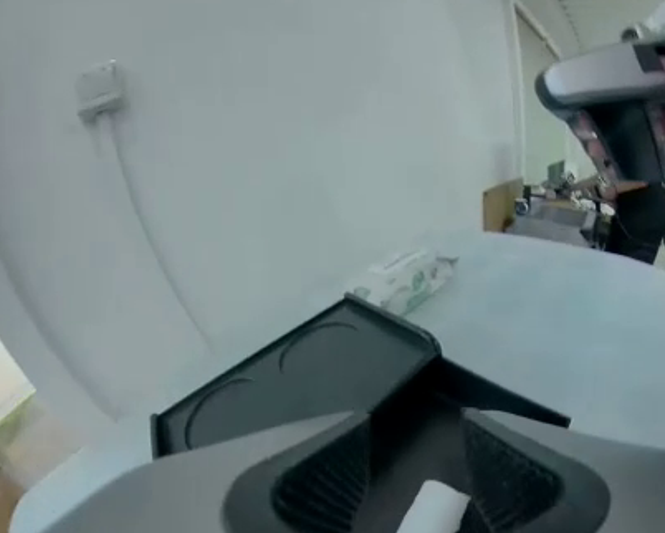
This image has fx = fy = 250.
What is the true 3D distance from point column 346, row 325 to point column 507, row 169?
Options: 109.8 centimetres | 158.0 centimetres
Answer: 158.0 centimetres
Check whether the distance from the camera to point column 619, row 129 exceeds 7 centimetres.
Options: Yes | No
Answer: Yes
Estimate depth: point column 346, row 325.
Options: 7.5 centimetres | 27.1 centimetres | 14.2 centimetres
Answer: 27.1 centimetres
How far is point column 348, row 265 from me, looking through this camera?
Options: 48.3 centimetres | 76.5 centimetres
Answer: 76.5 centimetres
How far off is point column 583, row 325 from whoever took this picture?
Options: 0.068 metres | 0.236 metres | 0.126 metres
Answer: 0.236 metres
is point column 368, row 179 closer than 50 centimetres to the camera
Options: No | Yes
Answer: No
